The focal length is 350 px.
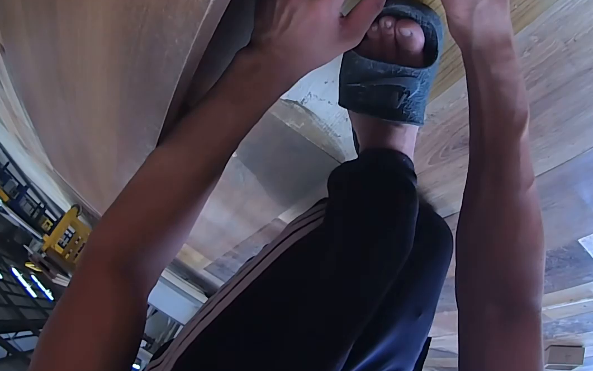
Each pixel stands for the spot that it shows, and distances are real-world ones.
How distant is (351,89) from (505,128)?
0.641 feet

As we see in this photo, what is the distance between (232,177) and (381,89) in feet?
1.786

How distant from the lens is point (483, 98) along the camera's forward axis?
245 millimetres

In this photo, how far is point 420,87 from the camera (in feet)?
1.129

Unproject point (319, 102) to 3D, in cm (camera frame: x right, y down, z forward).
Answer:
(3.4, -12.6, 51.0)

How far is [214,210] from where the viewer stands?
3.626ft

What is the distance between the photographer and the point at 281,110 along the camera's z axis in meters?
0.557

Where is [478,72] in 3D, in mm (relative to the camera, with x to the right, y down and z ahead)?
(145, -87, 236)

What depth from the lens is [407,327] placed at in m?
0.461

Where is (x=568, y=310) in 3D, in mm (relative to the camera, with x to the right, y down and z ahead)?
(742, 382, 695)

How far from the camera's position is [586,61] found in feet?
0.851

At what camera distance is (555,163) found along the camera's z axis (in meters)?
0.386

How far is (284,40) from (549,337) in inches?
50.24

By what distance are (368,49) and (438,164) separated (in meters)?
0.234

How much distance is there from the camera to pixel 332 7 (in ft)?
0.871

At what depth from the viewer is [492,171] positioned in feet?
0.842
